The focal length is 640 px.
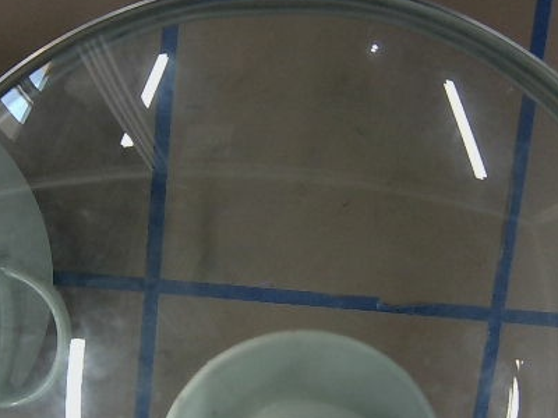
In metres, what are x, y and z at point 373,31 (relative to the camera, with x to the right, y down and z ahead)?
(0.026, -0.050, 0.186)

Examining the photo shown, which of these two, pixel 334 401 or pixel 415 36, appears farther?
pixel 415 36

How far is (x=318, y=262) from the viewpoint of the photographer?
0.39 metres

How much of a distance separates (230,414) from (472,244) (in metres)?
0.32

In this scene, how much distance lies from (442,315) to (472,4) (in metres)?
0.20

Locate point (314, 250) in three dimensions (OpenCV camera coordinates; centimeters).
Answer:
(2.1, 2.5, 38.9)

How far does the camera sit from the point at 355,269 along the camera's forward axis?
0.42 meters

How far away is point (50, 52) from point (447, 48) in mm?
110

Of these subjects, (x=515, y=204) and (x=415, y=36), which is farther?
(x=515, y=204)

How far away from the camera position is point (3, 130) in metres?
0.18

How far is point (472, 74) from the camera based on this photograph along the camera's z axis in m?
0.19

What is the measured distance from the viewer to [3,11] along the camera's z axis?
15.83 inches

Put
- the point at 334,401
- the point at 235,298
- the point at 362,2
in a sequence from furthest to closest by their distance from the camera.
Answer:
the point at 235,298
the point at 362,2
the point at 334,401

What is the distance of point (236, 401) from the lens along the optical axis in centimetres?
14.8

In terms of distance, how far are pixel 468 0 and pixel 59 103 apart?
311mm

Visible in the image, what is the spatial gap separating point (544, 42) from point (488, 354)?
20.6 centimetres

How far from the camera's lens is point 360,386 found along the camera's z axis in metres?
0.15

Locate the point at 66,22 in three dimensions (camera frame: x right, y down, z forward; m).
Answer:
(-0.133, -0.116, 0.404)

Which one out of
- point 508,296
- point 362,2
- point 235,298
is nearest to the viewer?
point 362,2

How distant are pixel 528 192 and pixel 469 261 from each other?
57mm

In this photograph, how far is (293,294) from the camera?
0.40m

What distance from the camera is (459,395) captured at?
434mm

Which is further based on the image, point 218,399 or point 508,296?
point 508,296
